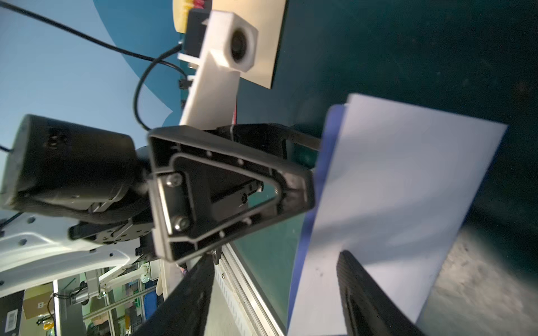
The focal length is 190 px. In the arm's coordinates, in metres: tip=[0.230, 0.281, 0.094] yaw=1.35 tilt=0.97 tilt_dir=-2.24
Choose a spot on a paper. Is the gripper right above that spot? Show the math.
Paper: at (415, 200)
Where the gripper would land: (270, 265)
Offset right in the image ≈ 0.042 m
Offset up in the image ≈ 0.031 m
Image right, in the arm's axes = (cos(yaw), sin(yaw)) = (cos(1.35), sin(1.35)) = (0.219, 0.976)
Image up, in the arm's axes = (-sin(yaw), cos(yaw)) = (-0.976, 0.219)
Move = offset right × image right + offset up × image up = 0.042 × (0.219, 0.976) + 0.031 × (-0.976, 0.219) = (-0.021, 0.048) m
Target = tip + move = (0.230, 0.281) + (-0.021, 0.048) = (0.209, 0.329) m
Length of the move = √((-0.021)² + 0.048²) = 0.052 m
Lined up (within 0.02 m)? 0.052 ≥ 0.02, so no
